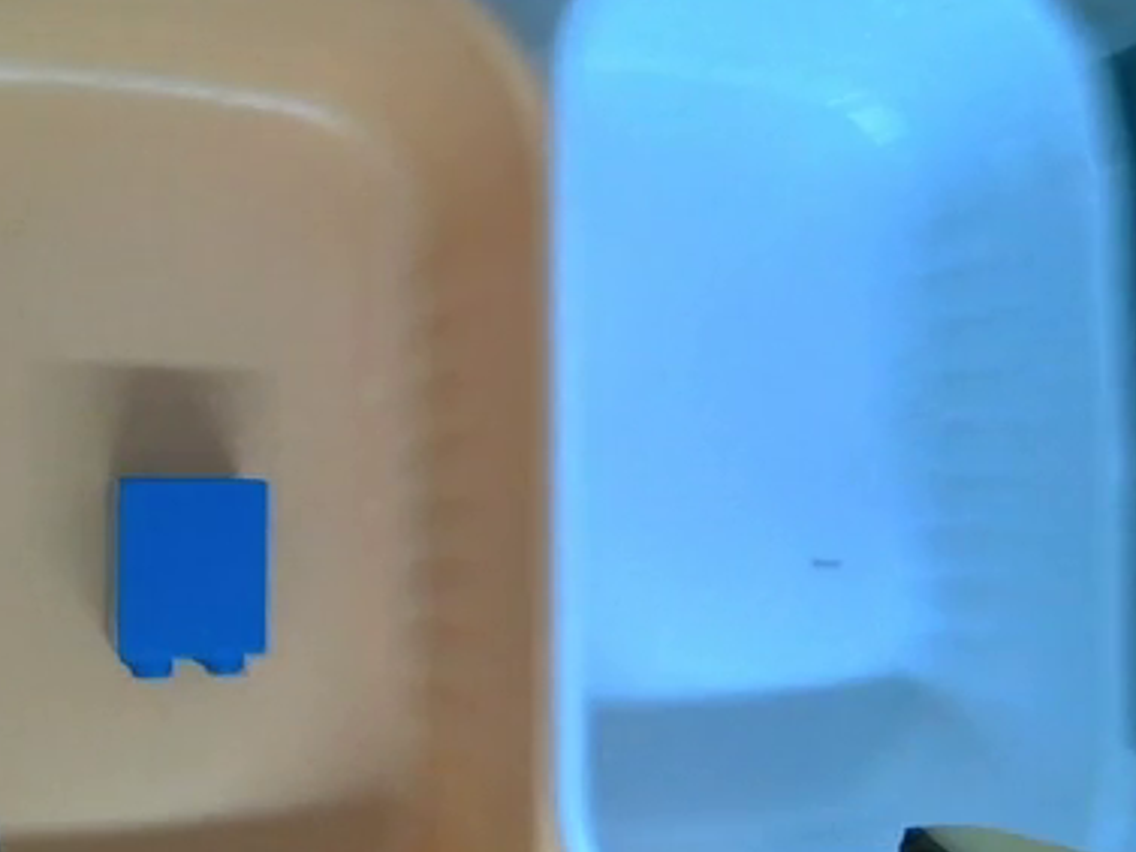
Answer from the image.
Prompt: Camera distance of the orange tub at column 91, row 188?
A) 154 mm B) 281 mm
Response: B

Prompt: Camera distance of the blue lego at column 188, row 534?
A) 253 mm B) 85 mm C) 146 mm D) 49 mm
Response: A

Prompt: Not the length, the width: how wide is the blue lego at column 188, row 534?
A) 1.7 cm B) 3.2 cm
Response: B

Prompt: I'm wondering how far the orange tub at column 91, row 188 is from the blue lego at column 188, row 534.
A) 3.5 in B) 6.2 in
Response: A

